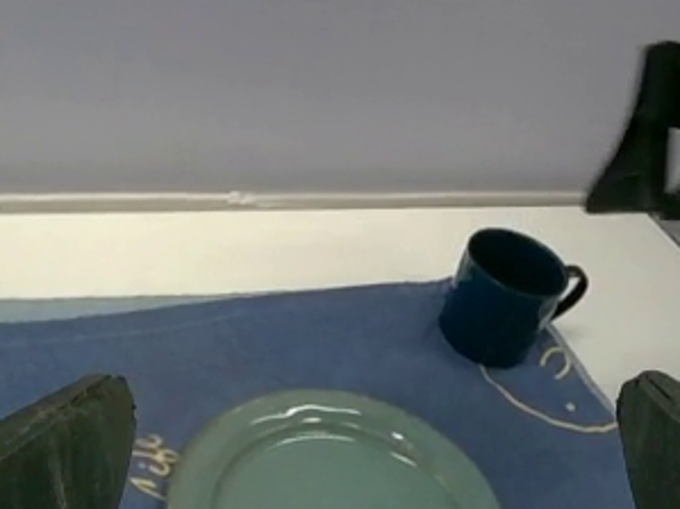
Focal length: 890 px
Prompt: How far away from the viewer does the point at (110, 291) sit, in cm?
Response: In this image, the depth of the point at (110, 291) is roughly 68.9 cm.

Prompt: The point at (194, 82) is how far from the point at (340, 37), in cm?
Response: The estimated distance from the point at (194, 82) to the point at (340, 37) is 13.1 cm.

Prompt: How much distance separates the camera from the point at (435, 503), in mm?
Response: The range from the camera to the point at (435, 503) is 589 mm.

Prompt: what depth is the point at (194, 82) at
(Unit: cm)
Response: The camera is separated from the point at (194, 82) by 75.8 cm.

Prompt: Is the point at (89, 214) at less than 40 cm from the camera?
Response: No.

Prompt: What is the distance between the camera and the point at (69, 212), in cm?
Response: The estimated depth of the point at (69, 212) from the camera is 76.0 cm.

